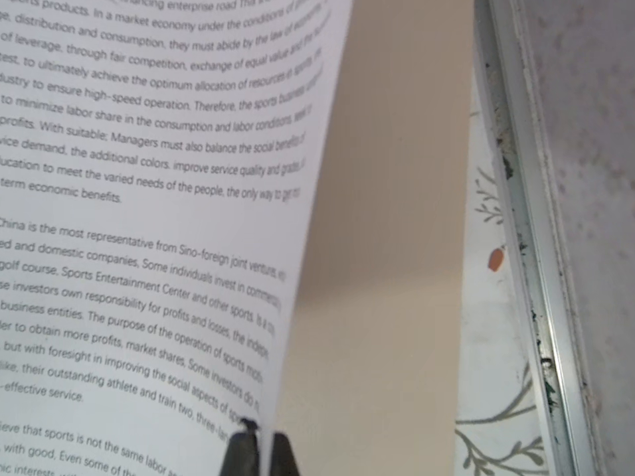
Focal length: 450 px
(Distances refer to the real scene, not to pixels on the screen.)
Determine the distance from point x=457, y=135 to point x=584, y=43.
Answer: 3 in
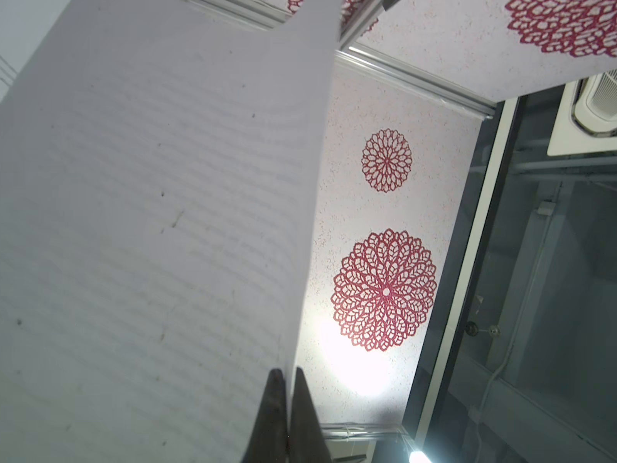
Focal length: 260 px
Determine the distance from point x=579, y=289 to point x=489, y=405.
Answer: 36 in
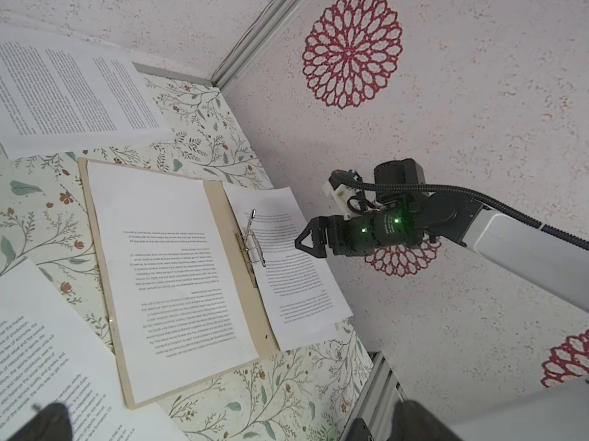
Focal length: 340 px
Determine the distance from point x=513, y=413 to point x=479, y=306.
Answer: 13 in
